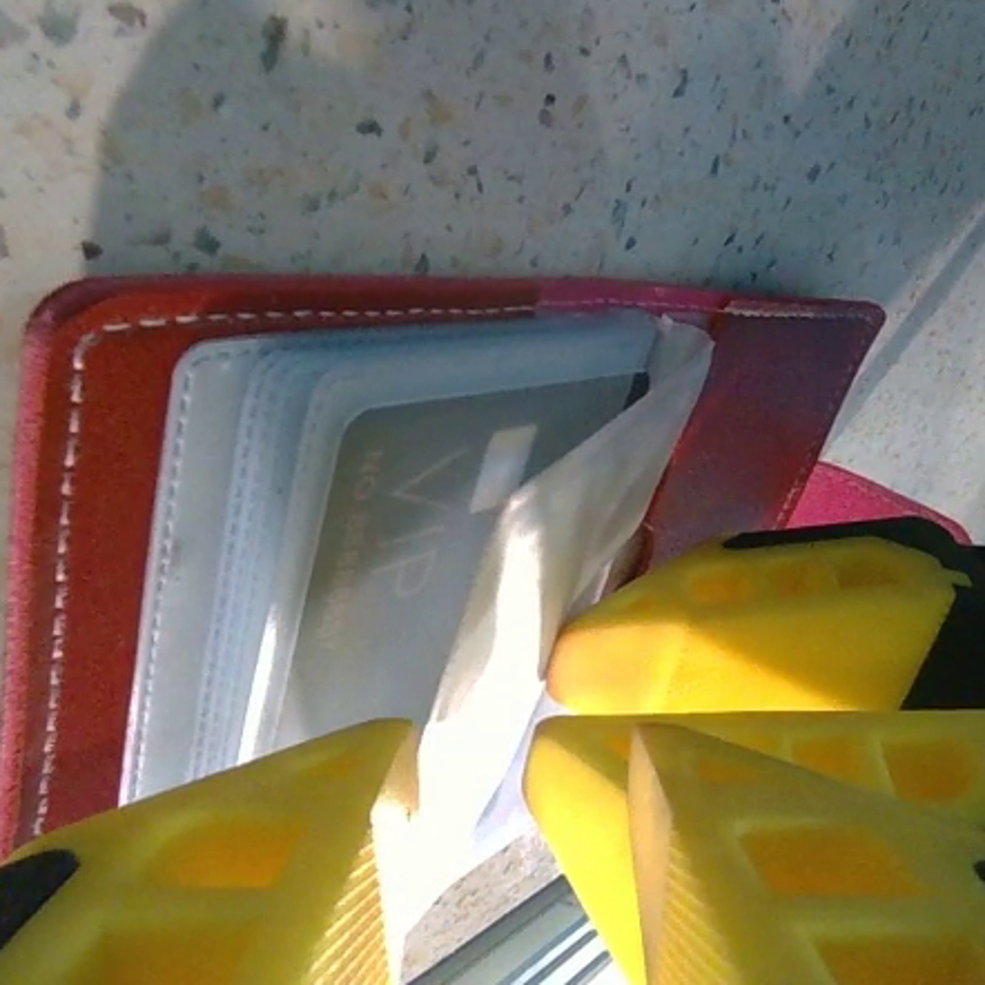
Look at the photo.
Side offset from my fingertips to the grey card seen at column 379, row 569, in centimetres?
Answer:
1.6 cm left
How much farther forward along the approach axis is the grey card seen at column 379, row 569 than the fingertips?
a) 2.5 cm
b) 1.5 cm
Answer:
b) 1.5 cm
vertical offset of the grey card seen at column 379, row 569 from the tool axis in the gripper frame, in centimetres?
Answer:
1.5 cm up
